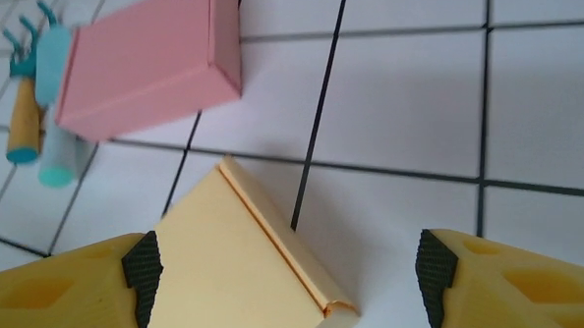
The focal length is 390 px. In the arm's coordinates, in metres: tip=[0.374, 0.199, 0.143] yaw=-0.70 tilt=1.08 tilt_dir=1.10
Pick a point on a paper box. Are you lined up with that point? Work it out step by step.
Paper box: pixel (241, 281)
Where the gripper would land if lowered straight down: (389, 306)
Error right in the picture ≈ -0.062 m
Error up in the picture ≈ 0.010 m
Picture right, in the arm's axes = (cos(yaw), sin(yaw)) = (cos(-0.70), sin(-0.70)) = (0.765, -0.644)
Picture up, in the arm's axes = (-sin(yaw), cos(yaw)) = (0.644, 0.765)
Move = error right × picture right + error up × picture up = -0.062 × (0.765, -0.644) + 0.010 × (0.644, 0.765) = (-0.041, 0.048) m
New position = tip + move = (0.374, 0.199) + (-0.041, 0.048) = (0.333, 0.247) m
Distance to move = √((-0.041)² + 0.048²) = 0.063 m
Lined up (within 0.02 m)? 0.063 ≥ 0.02, so no
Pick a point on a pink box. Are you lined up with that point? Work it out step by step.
Pink box: pixel (157, 61)
Where the gripper would land if lowered straight down: (389, 306)
Error right in the picture ≈ -0.135 m
Error up in the picture ≈ 0.167 m
Picture right, in the arm's axes = (cos(yaw), sin(yaw)) = (cos(-0.70), sin(-0.70)) = (0.765, -0.644)
Picture up, in the arm's axes = (-sin(yaw), cos(yaw)) = (0.644, 0.765)
Move = error right × picture right + error up × picture up = -0.135 × (0.765, -0.644) + 0.167 × (0.644, 0.765) = (0.004, 0.215) m
New position = tip + move = (0.374, 0.199) + (0.004, 0.215) = (0.378, 0.414) m
Distance to move = √(0.004² + 0.215²) = 0.215 m
Lined up (within 0.02 m)? 0.215 ≥ 0.02, so no
